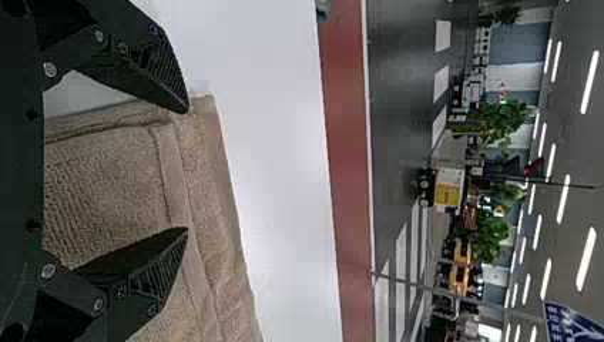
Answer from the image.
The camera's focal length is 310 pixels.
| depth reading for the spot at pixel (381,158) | 3.38 m |
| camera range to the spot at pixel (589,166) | 5.85 m |
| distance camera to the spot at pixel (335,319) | 0.46 m |
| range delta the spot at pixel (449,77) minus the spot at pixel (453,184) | 2.41 m |
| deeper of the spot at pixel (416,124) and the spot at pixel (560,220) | the spot at pixel (560,220) |
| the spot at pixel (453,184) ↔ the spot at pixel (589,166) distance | 3.10 m |
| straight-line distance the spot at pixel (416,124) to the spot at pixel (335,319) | 4.78 m |
